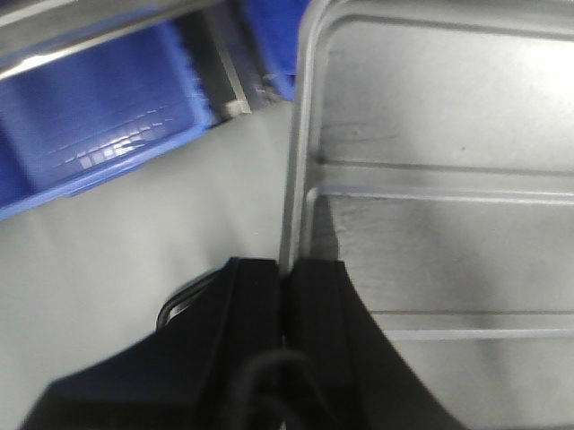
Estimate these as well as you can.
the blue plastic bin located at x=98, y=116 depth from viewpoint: 0.945 m.
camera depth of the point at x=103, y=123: 0.952 m.
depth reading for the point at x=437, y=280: 0.156 m.
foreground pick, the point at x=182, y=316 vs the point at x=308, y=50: The point at x=182, y=316.
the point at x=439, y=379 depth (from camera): 0.164 m.
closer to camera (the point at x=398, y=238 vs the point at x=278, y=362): The point at x=278, y=362.
